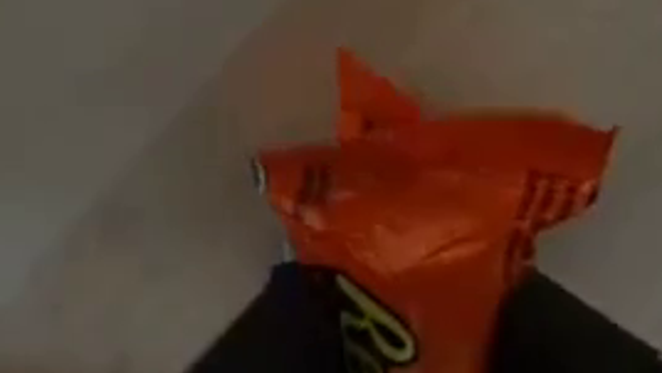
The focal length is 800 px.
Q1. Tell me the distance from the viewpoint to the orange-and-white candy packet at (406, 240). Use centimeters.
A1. 8.9

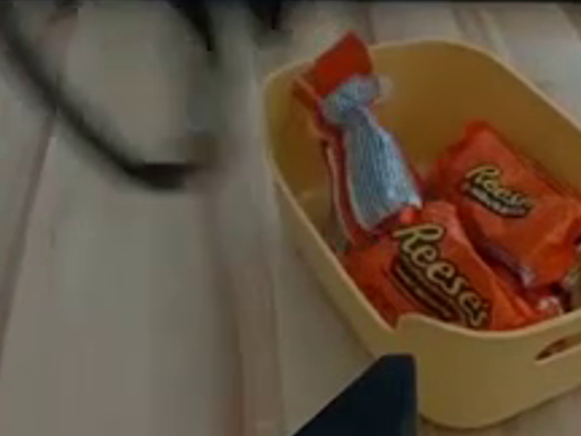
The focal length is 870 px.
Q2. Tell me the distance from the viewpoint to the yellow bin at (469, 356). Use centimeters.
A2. 24.7

